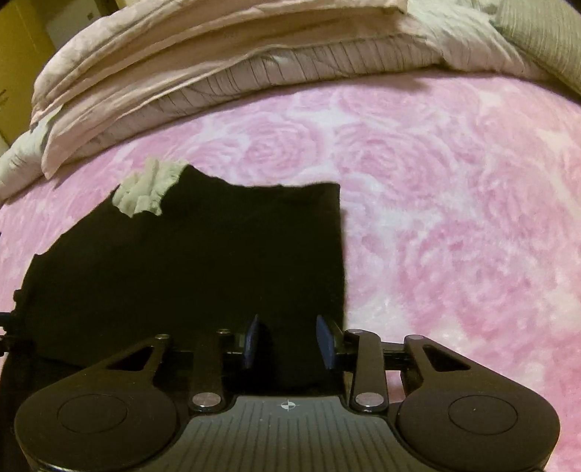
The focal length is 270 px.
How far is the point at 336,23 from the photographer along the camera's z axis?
31.6cm

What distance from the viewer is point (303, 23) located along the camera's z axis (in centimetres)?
31.7

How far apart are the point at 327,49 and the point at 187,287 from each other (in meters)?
0.376

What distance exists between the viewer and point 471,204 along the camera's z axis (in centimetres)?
20.2

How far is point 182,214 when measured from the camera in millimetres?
240

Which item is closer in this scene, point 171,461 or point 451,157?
point 171,461

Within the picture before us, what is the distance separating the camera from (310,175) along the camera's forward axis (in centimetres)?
26.1

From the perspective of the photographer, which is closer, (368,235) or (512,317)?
(512,317)

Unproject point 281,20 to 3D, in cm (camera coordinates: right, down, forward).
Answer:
(-1.1, -30.7, 31.2)

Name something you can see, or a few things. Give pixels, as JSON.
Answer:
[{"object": "grey striped cushion", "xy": [548, 37]}]

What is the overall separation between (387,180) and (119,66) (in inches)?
16.59

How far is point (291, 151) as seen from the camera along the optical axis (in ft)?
0.954

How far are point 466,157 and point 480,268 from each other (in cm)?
13.1

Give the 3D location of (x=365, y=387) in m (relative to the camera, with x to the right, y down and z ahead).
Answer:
(0.019, 0.037, 0.061)

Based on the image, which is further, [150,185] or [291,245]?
[150,185]

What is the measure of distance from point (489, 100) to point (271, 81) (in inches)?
13.00

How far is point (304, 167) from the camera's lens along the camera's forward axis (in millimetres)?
269

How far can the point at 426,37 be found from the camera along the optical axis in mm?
317
